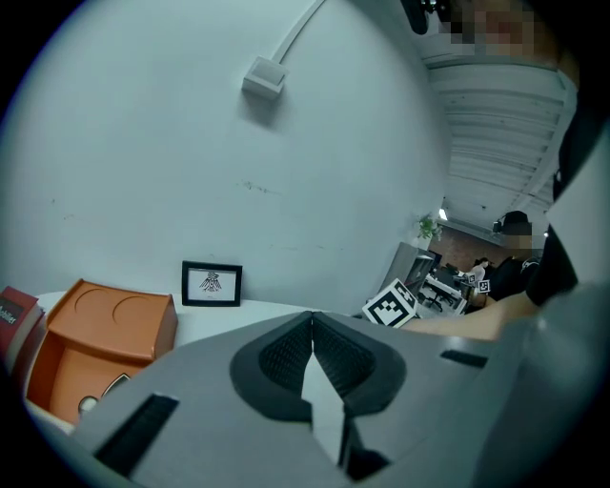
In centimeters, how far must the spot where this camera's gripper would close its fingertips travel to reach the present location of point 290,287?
41.3

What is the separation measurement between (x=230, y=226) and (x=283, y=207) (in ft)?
0.49

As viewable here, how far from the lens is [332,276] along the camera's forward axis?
0.60m

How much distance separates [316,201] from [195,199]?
0.33 meters

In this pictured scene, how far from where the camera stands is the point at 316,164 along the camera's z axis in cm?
39.2

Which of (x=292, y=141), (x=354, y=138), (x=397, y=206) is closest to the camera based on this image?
(x=292, y=141)

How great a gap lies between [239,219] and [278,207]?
10.8 cm

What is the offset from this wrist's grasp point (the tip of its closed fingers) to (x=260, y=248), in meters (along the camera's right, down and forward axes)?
(-0.138, -0.039, 0.286)

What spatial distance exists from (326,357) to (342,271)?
573 millimetres

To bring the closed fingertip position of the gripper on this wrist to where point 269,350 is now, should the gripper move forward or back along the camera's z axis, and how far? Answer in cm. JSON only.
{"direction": "back", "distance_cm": 5.2}

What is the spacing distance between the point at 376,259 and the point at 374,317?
613 mm

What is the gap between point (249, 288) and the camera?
0.42 metres

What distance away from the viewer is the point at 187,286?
0.961ft

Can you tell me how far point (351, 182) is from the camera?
1.580ft

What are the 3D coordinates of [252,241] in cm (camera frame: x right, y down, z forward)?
(-14.9, -0.4, 37.7)

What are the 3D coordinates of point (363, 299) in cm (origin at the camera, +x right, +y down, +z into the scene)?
(36.8, 36.9, 86.3)

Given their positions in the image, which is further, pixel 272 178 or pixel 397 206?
pixel 397 206

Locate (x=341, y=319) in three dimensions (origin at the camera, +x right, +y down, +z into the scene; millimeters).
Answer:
(24, 53, 91)

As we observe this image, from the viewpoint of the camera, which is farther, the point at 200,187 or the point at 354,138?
the point at 354,138

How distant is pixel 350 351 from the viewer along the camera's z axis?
0.06m

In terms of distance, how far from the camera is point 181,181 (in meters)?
0.24

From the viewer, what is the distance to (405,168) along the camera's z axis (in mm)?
644

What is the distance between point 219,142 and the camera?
252 mm

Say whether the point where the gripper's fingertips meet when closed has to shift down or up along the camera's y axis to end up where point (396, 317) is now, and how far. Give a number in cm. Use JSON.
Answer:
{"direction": "down", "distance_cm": 6.9}

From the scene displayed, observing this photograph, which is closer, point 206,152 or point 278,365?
point 278,365

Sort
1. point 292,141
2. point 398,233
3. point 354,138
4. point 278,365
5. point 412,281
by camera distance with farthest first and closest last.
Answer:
point 412,281 → point 398,233 → point 354,138 → point 292,141 → point 278,365

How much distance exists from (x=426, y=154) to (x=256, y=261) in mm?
1259
